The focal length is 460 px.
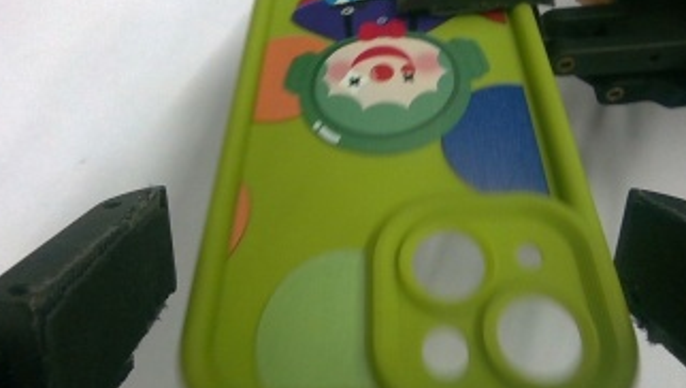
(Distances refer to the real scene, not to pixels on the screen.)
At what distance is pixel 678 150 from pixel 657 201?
0.574 ft

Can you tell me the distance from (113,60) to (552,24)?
0.172 metres

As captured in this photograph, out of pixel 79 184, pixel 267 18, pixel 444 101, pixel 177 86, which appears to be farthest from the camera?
pixel 177 86

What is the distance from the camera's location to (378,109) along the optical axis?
4.19 inches

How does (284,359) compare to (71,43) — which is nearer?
(284,359)

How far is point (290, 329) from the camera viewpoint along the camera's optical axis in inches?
3.34

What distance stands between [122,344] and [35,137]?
0.141 metres

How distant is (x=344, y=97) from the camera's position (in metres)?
0.109

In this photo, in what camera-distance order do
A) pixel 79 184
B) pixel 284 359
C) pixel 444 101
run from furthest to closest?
pixel 79 184, pixel 444 101, pixel 284 359

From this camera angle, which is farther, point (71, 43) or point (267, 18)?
point (71, 43)

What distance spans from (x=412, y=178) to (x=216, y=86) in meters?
0.129

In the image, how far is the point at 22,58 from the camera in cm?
19.2

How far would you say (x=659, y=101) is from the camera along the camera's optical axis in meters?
0.139

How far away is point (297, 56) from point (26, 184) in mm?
121

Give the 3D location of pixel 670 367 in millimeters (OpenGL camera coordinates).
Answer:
(123, -65, -172)

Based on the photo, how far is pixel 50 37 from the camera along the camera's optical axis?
19.8 cm

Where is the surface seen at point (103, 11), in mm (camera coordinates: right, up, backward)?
(-108, 82, -206)

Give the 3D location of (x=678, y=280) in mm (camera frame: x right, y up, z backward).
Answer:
(55, -14, -74)

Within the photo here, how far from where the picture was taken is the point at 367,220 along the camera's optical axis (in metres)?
0.093

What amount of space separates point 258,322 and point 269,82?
60 mm

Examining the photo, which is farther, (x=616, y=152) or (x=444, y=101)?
(x=616, y=152)

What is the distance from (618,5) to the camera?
0.433ft

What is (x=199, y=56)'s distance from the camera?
0.202m
